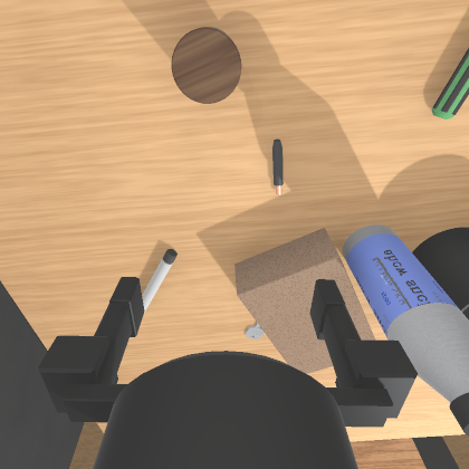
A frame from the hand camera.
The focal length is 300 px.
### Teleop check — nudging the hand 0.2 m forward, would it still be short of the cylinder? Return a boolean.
false

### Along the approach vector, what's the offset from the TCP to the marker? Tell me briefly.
Estimated 0.13 m.

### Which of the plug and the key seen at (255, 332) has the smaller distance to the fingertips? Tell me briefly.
closer: the plug

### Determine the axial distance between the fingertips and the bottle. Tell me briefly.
0.03 m from the fingertips.

